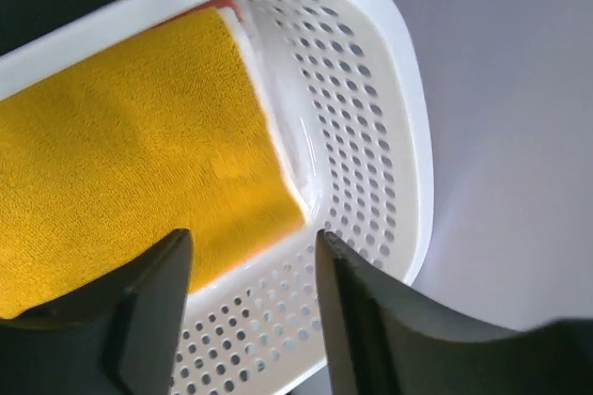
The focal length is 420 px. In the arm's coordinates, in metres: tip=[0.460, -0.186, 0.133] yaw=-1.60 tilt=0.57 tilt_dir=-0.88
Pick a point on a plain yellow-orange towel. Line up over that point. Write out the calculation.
Plain yellow-orange towel: pixel (141, 142)
Where the gripper would land: (193, 162)
Offset right in the image ≈ -0.022 m
Offset up in the image ≈ 0.013 m
Image right, in the arm's axes = (cos(yaw), sin(yaw)) = (cos(-1.60), sin(-1.60)) = (-0.029, -1.000)
Image up, in the arm's axes = (-sin(yaw), cos(yaw)) = (1.000, -0.029)
Move = offset right · image right + offset up · image up = -0.022 · (-0.029, -1.000) + 0.013 · (1.000, -0.029) = (0.014, 0.022) m
Goal = tip + move = (0.460, -0.186) + (0.014, 0.022) = (0.474, -0.164) m
Distance to move = √(0.014² + 0.022²) = 0.026 m
Lined up before the move (within 0.02 m)? 0.026 ≥ 0.02, so no
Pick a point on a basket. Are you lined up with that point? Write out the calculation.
Basket: pixel (331, 35)
Where the gripper would land: (193, 162)
Offset right in the image ≈ 0.066 m
Offset up in the image ≈ 0.055 m
Image right, in the arm's axes = (cos(yaw), sin(yaw)) = (cos(-1.60), sin(-1.60)) = (-0.029, -1.000)
Image up, in the arm's axes = (-sin(yaw), cos(yaw)) = (1.000, -0.029)
Move = offset right · image right + offset up · image up = 0.066 · (-0.029, -1.000) + 0.055 · (1.000, -0.029) = (0.053, -0.068) m
Goal = tip + move = (0.460, -0.186) + (0.053, -0.068) = (0.513, -0.254) m
Distance to move = √(0.053² + (-0.068)²) = 0.086 m
Lined up (within 0.02 m)? 0.086 ≥ 0.02, so no
